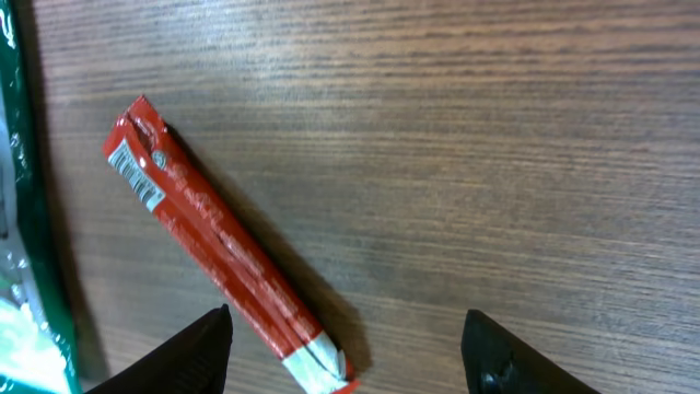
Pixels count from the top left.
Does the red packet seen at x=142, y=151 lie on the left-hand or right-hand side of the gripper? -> left
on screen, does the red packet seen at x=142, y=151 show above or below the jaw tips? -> above
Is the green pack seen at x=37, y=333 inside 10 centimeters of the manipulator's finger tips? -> no
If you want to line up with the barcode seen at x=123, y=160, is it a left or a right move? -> left
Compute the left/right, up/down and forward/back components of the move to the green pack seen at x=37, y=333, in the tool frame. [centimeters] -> left 17.0, then down 7.8, then forward 7.2
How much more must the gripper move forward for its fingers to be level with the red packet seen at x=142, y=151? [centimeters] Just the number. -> 6.7
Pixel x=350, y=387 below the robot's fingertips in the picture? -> yes
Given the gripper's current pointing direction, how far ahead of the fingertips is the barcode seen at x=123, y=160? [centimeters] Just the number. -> 6.9
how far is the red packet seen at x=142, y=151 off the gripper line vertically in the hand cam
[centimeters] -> up 2.8
